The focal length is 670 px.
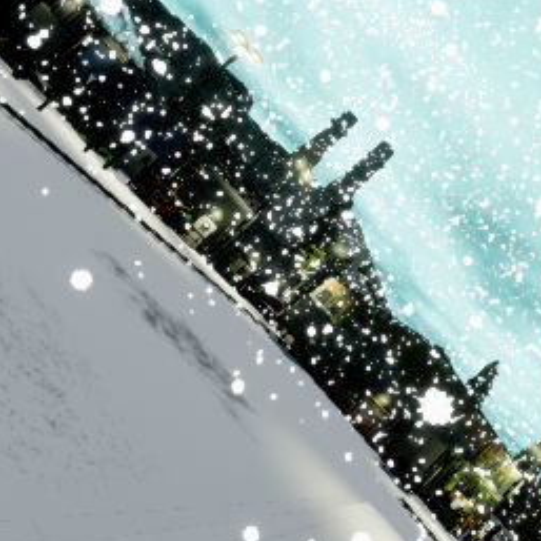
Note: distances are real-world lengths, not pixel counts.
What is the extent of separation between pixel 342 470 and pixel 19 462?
71.8ft

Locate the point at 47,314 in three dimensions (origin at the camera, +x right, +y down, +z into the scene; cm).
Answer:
(-321, 54, 1009)

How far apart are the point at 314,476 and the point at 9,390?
1419 centimetres

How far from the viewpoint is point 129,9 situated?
47.3 meters

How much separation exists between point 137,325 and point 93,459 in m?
7.23

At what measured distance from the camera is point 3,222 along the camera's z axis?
1174 centimetres

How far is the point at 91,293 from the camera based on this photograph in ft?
44.0

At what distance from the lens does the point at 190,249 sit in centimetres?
4519

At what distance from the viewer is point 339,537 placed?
49.1 feet

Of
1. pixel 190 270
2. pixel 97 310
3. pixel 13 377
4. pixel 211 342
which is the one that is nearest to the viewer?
pixel 13 377

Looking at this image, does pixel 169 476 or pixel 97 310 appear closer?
pixel 169 476

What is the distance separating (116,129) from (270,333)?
20.2 meters

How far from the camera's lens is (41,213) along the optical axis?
14865mm

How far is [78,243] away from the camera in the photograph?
16.0 metres

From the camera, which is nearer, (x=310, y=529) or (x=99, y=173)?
(x=310, y=529)

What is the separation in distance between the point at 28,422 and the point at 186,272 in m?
26.5

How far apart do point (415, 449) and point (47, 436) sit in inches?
1691

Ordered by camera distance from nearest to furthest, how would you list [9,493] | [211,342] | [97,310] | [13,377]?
1. [9,493]
2. [13,377]
3. [97,310]
4. [211,342]

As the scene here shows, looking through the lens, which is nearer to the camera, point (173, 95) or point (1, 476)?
point (1, 476)

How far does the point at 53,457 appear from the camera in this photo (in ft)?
23.0

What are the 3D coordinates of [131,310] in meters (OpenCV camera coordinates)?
(-3.08, 0.75, 15.49)

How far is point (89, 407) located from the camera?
29.1 feet

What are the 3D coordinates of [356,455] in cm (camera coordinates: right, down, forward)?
(465, 947, 3781)
